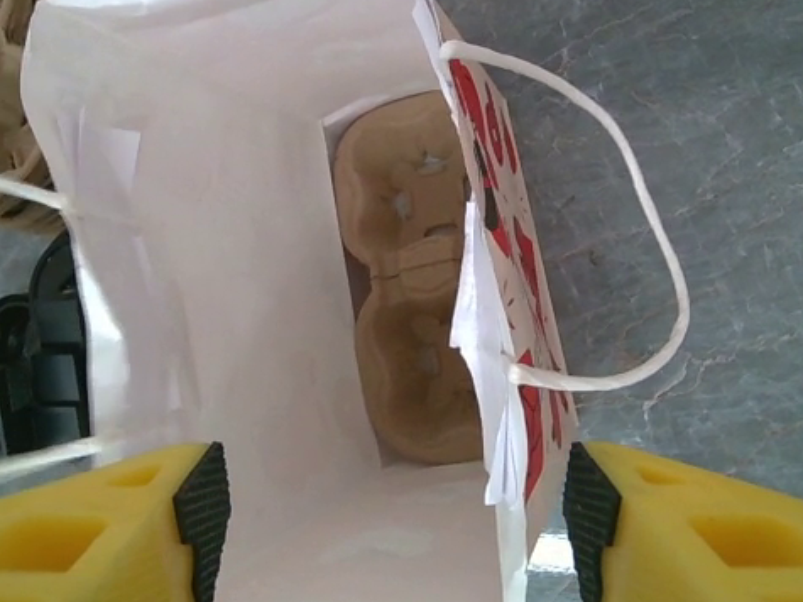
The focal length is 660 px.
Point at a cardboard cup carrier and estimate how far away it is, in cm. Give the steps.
Pixel: (411, 296)
Edges: (390, 104), (437, 464)
Apparent span = sqrt((437 - 390)^2 + (464 - 104)^2) = 363 px
True span: about 21.5 cm
Distance from the camera = focal length * true span / apparent span = 660 * 21.5 / 363 = 39.1 cm
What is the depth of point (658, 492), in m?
0.073
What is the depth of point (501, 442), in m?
0.161
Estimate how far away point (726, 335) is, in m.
0.377
